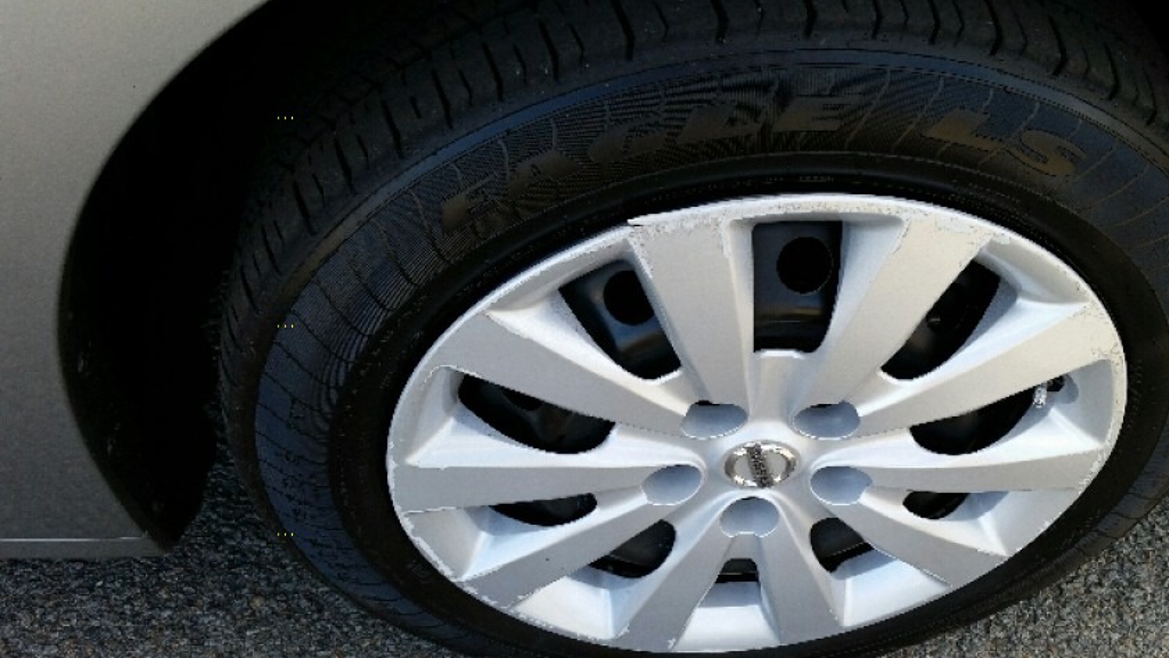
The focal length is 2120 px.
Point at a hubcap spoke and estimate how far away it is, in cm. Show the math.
Location: (518, 469)
Endpoints: (390, 478), (692, 457)
Apparent size = √((692 − 390)² + (478 − 457)²) = 303 px
Actual size ≈ 18.3 cm
Depth = focal length × actual size / apparent size = 2120 × 18.3 / 303 = 128.0 cm
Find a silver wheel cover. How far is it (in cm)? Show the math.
Location: (757, 433)
Endpoints: (393, 496), (1121, 365)
Apparent size = √((1121 − 393)² + (496 − 365)²) = 740 px
Actual size ≈ 45.1 cm
Depth = focal length × actual size / apparent size = 2120 × 45.1 / 740 = 129.2 cm
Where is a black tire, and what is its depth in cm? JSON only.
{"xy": [699, 132], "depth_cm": 113.0}
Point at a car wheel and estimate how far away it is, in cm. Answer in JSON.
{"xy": [733, 317], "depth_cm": 120.5}
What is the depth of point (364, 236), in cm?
116.5
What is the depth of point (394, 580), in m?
1.345
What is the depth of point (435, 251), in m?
1.163
